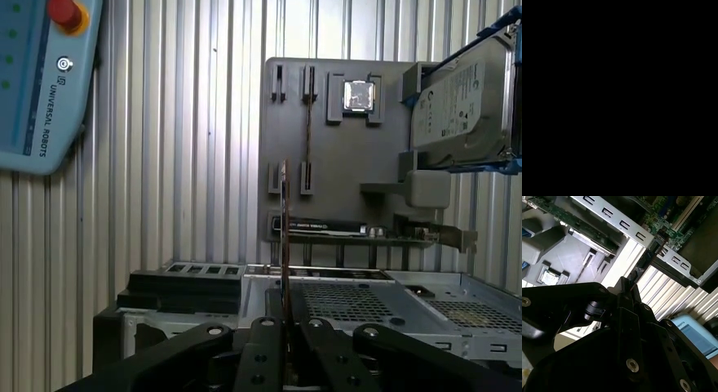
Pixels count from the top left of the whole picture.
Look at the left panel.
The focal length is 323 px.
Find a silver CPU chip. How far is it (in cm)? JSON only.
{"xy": [359, 93], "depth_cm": 36.1}
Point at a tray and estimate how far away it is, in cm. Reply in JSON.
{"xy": [342, 172], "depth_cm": 37.6}
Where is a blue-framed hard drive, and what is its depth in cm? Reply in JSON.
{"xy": [460, 91], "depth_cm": 28.1}
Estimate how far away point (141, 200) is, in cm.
38.4
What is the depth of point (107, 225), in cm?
38.5
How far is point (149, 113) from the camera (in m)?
0.381
